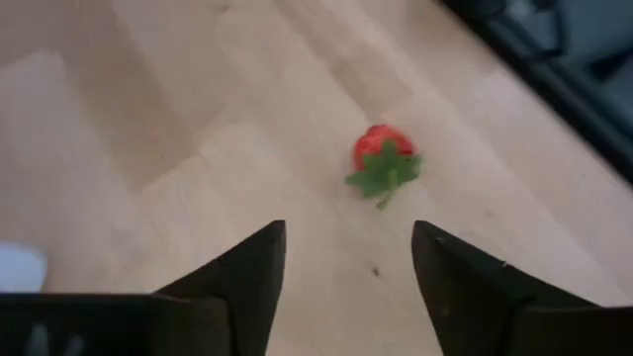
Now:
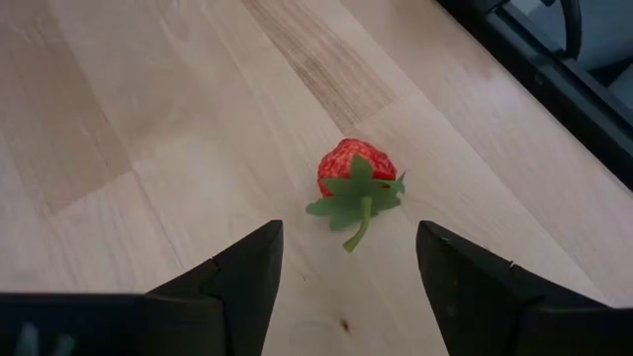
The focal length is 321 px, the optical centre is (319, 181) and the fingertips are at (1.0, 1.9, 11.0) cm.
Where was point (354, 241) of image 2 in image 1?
[382, 205]
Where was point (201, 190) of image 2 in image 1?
[255, 168]
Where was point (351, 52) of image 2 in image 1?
[376, 55]
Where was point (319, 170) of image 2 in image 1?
[354, 149]
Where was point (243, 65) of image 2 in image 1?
[287, 68]
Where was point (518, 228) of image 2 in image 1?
[517, 201]
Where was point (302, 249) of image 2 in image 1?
[339, 212]
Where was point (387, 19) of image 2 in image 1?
[405, 26]
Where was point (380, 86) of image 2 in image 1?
[401, 82]
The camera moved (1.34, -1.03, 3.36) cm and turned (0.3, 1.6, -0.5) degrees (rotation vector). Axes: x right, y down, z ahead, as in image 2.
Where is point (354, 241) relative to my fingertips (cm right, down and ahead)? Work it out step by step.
In image 1: (382, 205)
Lens distortion: small
Corrected for the turn = (382, 205) rotated by (-0.3, -1.6, 0.5) degrees = (373, 207)
Disparity in y = 207 - 241 = -34 px
Pixels from centre = 207 - 181 = 26 px
Depth = (focal length · move down - pixels from centre · move ahead) / disparity = (321 · (-1.03) - 26 · 3.36) / (-34) = (-330.63 - 87.36) / (-34) = -417.99 / (-34) = 12.3 cm
Right of the camera = (x - centre x) · depth / focal length = (354 - 319) · 12.3 / 321 = 1.3 cm
Down from the camera = (y - centre y) · depth / focal length = (241 - 181) · 12.3 / 321 = 2.3 cm
From the fingertips = (right, down, depth) - fingertips = (1.3, 2.3, 12.3) - (1.0, 1.9, 11.0) = (0.3, 0.4, 1.3) cm
If I closed now, would that point be between the fingertips? maybe
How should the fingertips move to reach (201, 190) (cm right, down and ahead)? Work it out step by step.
In image 1: (255, 168)
Lens distortion: small
Corrected for the turn = (255, 168) rotated by (-0.3, -1.6, 0.5) degrees = (246, 169)
Disparity in x = 246 - 201 = 45 px
Pixels from centre = 246 - 319 = -73 px
Depth = (focal length · move right - pixels from centre · move ahead) / disparity = (321 · 1.34 - (-73) · 3.36) / 45 = (430.14 - (-245.28)) / 45 = 675.42 / 45 = 15.0 cm
Right of the camera = (x - centre x) · depth / focal length = (201 - 319) · 15.0 / 321 = -5.5 cm
Down from the camera = (y - centre y) · depth / focal length = (190 - 181) · 15.0 / 321 = 0.4 cm
From the fingertips = (right, down, depth) - fingertips = (-5.5, 0.4, 15.0) - (1.0, 1.9, 11.0) = (-6.5, -1.5, 4.0) cm
If I closed now, would that point be between the fingertips? no
